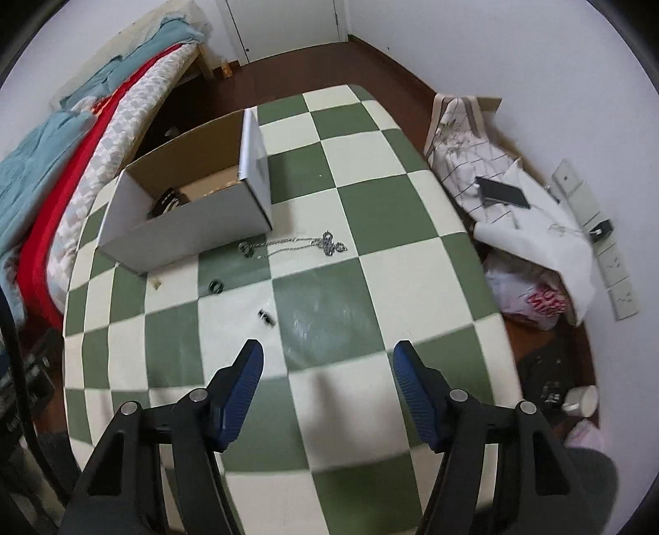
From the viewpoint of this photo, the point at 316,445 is 16.3 cm away.
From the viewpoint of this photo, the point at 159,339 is 20.9 cm away.
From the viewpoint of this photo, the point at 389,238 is 21.8 cm away.
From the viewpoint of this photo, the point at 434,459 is 14.6 cm away.
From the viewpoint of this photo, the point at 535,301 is 44.4 cm away.
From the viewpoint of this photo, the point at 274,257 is 22.5 cm away.
